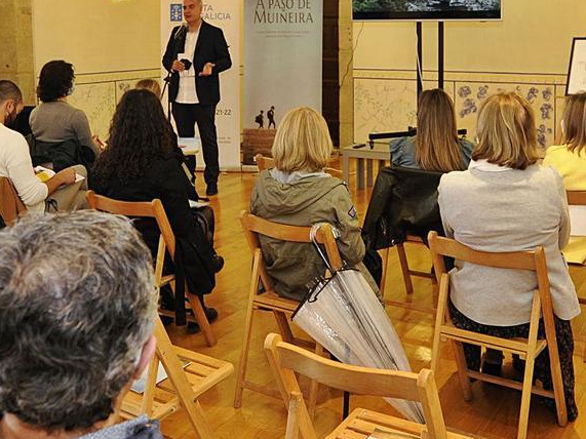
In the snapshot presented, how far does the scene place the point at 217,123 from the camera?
9.06 m

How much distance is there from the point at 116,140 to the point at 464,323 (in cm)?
192

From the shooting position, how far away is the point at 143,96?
14.3 feet

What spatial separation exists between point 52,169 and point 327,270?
8.61ft

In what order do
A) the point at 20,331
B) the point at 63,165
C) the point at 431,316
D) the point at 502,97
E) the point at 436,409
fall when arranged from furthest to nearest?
the point at 63,165, the point at 431,316, the point at 502,97, the point at 436,409, the point at 20,331

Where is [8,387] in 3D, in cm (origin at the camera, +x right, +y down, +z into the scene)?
(-34, 20, 112)

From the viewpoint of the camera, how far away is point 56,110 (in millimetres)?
5745

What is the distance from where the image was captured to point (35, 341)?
1.09 metres

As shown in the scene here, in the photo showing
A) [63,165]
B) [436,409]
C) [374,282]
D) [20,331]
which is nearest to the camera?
[20,331]

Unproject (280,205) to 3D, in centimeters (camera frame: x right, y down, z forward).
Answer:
(-5, -6, 374)

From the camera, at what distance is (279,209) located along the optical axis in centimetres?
375

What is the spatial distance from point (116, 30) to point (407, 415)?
26.7ft

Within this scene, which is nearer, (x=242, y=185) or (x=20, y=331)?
(x=20, y=331)

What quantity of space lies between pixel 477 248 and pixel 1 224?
5.93 feet

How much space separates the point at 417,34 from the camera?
30.0ft

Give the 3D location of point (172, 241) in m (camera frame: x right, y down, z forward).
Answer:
(-0.53, 0.10, 4.02)

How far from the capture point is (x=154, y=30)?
10.6m

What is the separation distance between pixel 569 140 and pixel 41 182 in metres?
2.72

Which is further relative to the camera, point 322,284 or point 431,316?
point 431,316

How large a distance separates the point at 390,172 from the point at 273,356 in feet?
7.02

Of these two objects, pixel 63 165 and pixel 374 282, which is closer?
pixel 374 282

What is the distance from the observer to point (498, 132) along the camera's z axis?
124 inches

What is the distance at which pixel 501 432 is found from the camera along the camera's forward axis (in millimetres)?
3389
